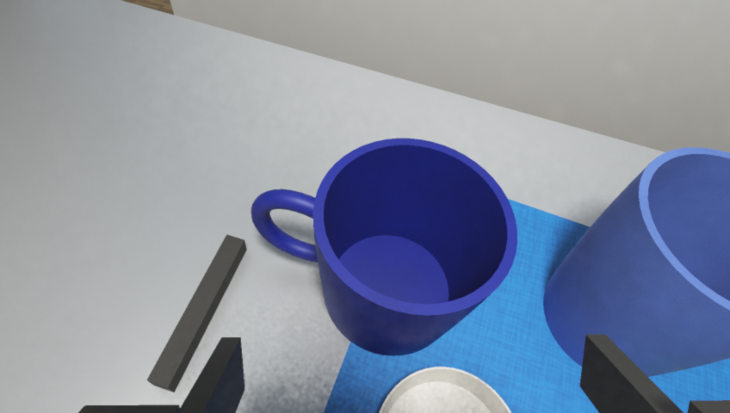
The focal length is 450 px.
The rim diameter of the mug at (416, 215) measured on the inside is 3.3 inches.
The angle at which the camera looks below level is 56°.
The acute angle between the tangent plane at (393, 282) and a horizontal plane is 0°.
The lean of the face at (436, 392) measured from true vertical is 90°.
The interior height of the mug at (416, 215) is 3.2 inches.
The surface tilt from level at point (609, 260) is 89°.
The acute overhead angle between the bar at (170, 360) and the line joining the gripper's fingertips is 73°.
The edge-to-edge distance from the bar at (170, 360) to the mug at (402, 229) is 0.9 inches.
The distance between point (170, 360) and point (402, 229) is 5.9 inches.
